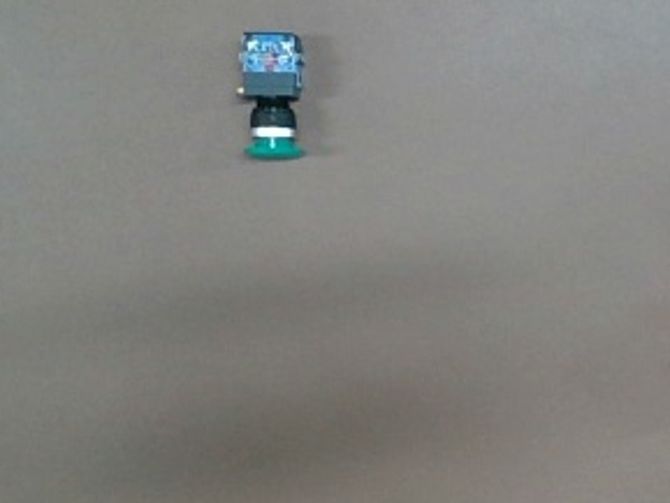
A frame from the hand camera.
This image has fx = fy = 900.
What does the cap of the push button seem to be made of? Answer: It seems to be made of plastic.
I'm wondering how far the spot at (147, 110) is from the spot at (47, 429). Answer in m. No need to be exact. Answer: Roughly 0.24 metres
Which object has the greater depth, the green button @ (277, 96) or the spot at (47, 429)? Answer: The spot at (47, 429)
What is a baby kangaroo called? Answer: A joey
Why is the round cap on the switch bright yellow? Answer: It isn't yellow; it's green.
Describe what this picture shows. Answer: A small push-button switch with a green mushroom-shaped cap and a dark body lies on a plain grey-brown surface.
How far off is the green button @ (277, 96) from the spot at (121, 96) (m)? No need to be exact. Answer: Roughly 0.11 metres
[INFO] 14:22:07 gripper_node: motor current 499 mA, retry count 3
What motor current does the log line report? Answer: 499 mA
Depth to the spot at (147, 110), please. Answer in m. No need to be exact. Answer: Roughly 0.64 metres
